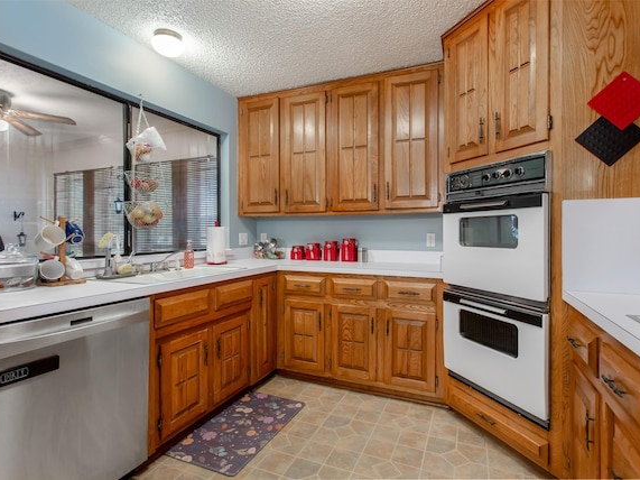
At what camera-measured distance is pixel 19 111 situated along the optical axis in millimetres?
1790

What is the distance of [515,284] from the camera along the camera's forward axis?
1.62 metres

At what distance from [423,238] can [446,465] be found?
5.36 feet

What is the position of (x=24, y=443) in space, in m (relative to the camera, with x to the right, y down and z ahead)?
(-1.05, 0.72, 1.20)

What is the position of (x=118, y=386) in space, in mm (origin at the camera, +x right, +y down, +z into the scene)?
(-906, 659, 1510)

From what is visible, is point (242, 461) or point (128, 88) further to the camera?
point (128, 88)

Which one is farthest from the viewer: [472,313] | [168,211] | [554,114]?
[168,211]

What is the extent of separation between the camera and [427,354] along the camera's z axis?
2.19 meters

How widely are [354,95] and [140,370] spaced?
2.41 metres

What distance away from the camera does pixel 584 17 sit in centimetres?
143

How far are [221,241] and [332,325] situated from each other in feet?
3.73

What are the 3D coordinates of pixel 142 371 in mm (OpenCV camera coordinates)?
(-851, 635, 1614)

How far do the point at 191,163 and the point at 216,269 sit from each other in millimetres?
1069

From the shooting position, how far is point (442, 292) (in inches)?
84.3

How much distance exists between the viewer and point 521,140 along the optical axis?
1.64 metres

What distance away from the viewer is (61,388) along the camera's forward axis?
1304mm

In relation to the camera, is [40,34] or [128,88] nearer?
[40,34]

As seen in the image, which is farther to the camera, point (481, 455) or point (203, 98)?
point (203, 98)

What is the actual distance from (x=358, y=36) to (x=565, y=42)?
1193 millimetres

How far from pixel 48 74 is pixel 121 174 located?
64cm

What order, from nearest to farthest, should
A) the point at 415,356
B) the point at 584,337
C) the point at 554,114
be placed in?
the point at 584,337 → the point at 554,114 → the point at 415,356

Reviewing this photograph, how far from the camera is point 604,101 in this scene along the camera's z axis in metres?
1.38

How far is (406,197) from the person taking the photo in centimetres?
254
